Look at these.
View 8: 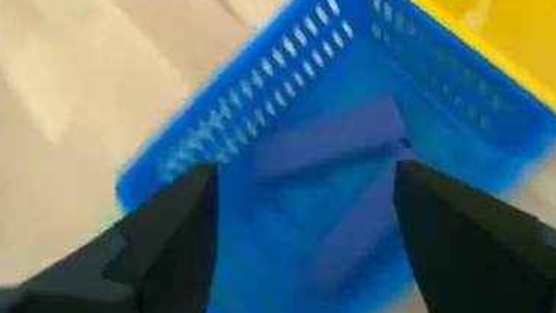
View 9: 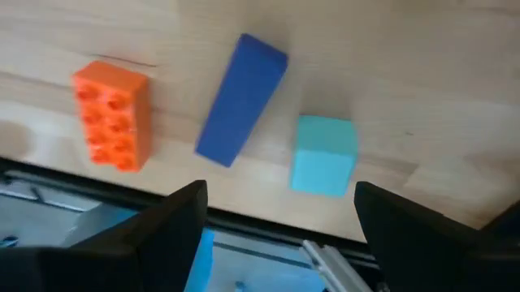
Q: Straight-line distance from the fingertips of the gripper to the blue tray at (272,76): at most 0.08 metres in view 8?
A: No
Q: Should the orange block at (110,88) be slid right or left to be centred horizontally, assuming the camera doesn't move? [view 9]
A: right
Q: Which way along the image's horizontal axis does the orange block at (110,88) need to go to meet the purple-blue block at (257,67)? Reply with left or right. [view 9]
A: right
